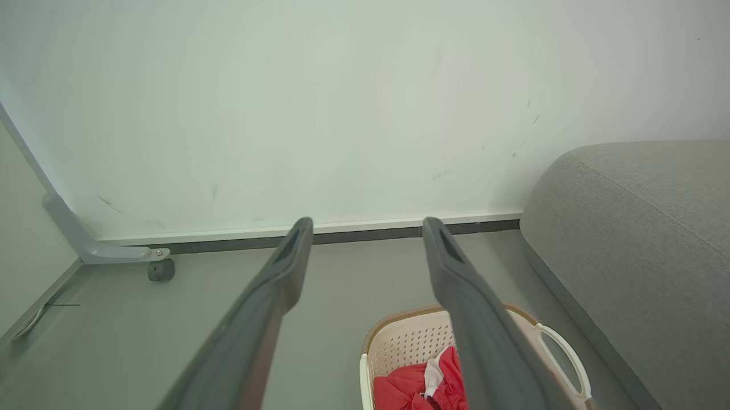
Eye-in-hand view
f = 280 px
measured depth of the spot at (406, 339) (centimetres): 47.7
sensor-to-spot at (446, 46) distance (centimetres): 54.8
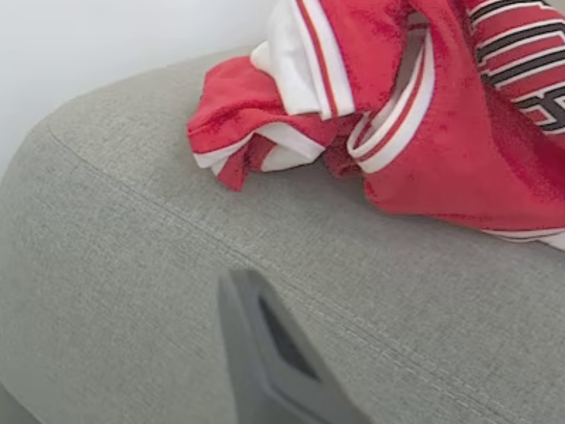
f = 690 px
measured depth of the spot at (259, 212) (centimetres): 41.1
sensor-to-spot at (355, 289) distance (centimetres): 38.2
